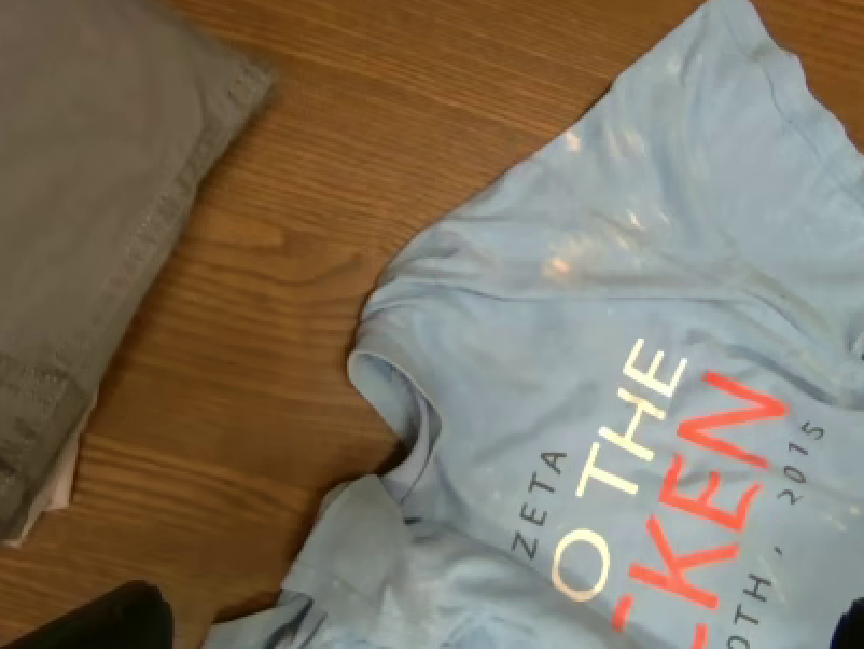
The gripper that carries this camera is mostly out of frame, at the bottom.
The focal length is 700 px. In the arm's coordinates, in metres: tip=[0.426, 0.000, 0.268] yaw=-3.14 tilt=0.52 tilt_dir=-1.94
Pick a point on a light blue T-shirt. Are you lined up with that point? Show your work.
Light blue T-shirt: pixel (617, 365)
Spot straight below the gripper: (396, 452)
Gap right in the picture ~ 0.118 m
Gap up in the picture ~ 0.047 m
Picture right, in the arm's axes = (cos(yaw), sin(yaw)) = (cos(-3.14), sin(-3.14)) = (-1.000, -0.002)
Picture up, in the arm's axes = (-sin(yaw), cos(yaw)) = (0.002, -1.000)
Move = gap right * picture right + gap up * picture up = 0.118 * (-1.000, -0.002) + 0.047 * (0.002, -1.000) = (-0.118, -0.047) m
New position = tip + move = (0.426, 0.000) + (-0.118, -0.047) = (0.308, -0.047) m
Distance to move = sqrt((-0.118)**2 + (-0.047)**2) = 0.127 m
Lined up (within 0.02 m)? 0.127 >= 0.02, so no
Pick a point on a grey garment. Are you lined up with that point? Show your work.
Grey garment: pixel (33, 111)
Spot straight below the gripper: (396, 452)
Gap right in the picture ~ -0.146 m
Gap up in the picture ~ 0.138 m
Picture right, in the arm's axes = (cos(yaw), sin(yaw)) = (cos(-3.14), sin(-3.14)) = (-1.000, -0.002)
Picture up, in the arm's axes = (-sin(yaw), cos(yaw)) = (0.002, -1.000)
Move = gap right * picture right + gap up * picture up = -0.146 * (-1.000, -0.002) + 0.138 * (0.002, -1.000) = (0.146, -0.138) m
New position = tip + move = (0.426, 0.000) + (0.146, -0.138) = (0.572, -0.138) m
Distance to move = sqrt(0.146**2 + (-0.138)**2) = 0.201 m
Lined up (within 0.02 m)? 0.201 >= 0.02, so no
